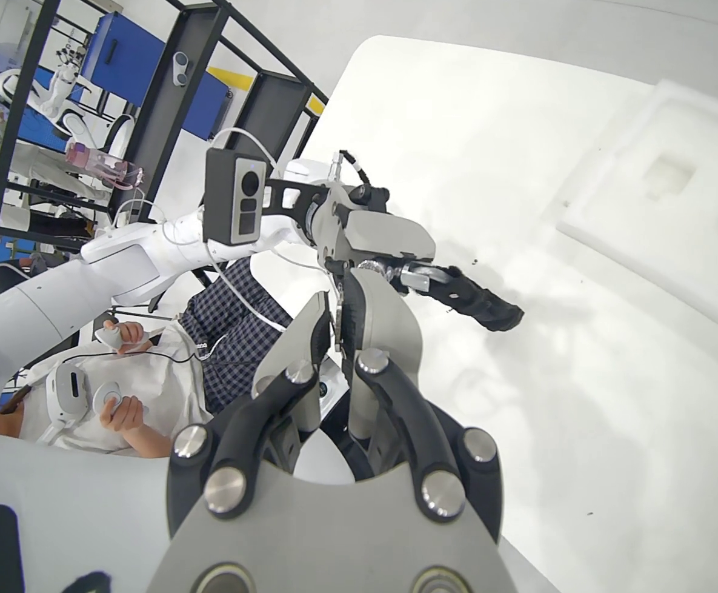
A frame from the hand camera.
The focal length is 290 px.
Depth reading at pixel (355, 338)? -> The range from the camera to pixel (355, 338) is 0.111 m.
How far do you reckon the white foam tray at pixel (610, 225) is from pixel (151, 27)? -> Pixel (151, 27) lies at a distance from the white foam tray at pixel (610, 225) of about 4.209 m.
Estimate how far from the lens the white foam tray at pixel (610, 225) is. -> The white foam tray at pixel (610, 225) appears at a camera distance of 0.335 m.
What's the depth to pixel (151, 27)? -> From the lens, pixel (151, 27) is about 2.566 m away.
